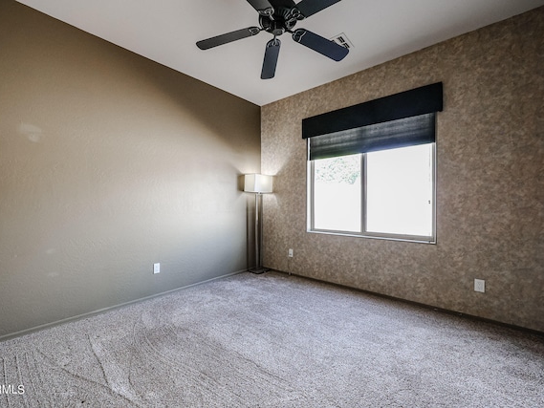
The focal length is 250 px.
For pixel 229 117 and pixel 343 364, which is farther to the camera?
pixel 229 117

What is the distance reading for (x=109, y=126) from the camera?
259 centimetres

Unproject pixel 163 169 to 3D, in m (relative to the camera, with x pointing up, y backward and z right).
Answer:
(0.42, -3.04, -1.33)

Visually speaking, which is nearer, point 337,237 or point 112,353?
point 112,353

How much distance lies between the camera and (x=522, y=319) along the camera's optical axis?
2.33m

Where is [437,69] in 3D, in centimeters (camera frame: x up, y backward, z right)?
(141, -273, 172)

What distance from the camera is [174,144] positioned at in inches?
124

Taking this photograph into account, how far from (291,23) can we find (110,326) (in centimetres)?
294

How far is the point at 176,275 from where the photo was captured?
317cm

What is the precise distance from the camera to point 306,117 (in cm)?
383

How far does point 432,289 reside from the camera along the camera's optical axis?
2767 millimetres

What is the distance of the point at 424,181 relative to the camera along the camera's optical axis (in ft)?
9.65

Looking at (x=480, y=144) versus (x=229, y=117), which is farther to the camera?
(x=229, y=117)

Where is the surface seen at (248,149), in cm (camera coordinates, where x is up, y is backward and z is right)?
(89, -416, -40)

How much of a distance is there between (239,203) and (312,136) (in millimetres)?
1495

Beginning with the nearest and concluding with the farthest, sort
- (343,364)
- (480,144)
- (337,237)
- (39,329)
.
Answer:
1. (343,364)
2. (39,329)
3. (480,144)
4. (337,237)

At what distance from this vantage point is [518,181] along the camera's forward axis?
234 cm

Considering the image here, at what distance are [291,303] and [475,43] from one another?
3195mm

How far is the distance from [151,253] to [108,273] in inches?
18.7

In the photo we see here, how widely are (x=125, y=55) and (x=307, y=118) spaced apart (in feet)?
7.88

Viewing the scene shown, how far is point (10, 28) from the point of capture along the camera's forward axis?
2.02 meters

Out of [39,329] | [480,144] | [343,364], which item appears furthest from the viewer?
[480,144]

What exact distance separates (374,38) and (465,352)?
2.89 m
